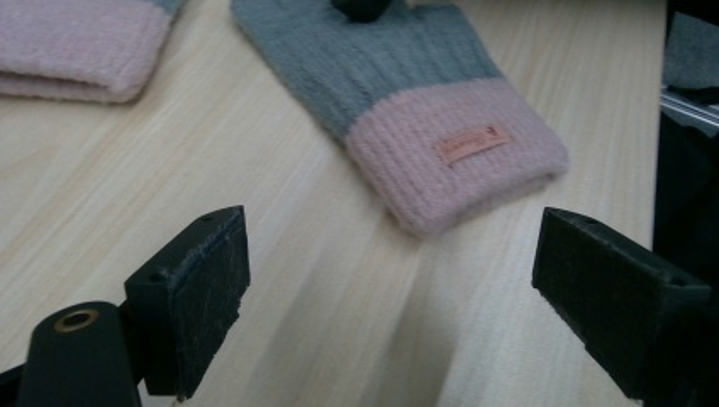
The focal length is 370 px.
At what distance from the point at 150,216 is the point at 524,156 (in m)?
0.15

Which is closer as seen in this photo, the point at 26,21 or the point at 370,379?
the point at 370,379

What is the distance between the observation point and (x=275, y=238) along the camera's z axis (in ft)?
0.46

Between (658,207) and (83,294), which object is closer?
(83,294)

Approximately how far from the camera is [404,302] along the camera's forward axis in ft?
0.43

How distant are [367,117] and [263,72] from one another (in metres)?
0.06

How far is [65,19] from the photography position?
15.5cm

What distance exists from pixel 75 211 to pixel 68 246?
0.047 ft

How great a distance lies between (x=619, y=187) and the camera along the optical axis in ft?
0.54

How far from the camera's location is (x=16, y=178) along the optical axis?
0.14 m

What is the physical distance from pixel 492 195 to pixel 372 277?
0.187 feet

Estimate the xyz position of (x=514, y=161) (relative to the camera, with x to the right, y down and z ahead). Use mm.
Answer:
(63, -17, 148)

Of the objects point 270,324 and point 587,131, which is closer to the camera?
point 270,324

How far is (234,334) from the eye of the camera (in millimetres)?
122

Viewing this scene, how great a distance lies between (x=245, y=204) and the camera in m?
0.14

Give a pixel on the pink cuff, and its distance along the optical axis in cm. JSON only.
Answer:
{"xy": [458, 156], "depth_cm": 14.3}

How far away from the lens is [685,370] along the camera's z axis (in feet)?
0.21

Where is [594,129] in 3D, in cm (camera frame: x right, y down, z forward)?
(11.5, -3.6, 18.0)
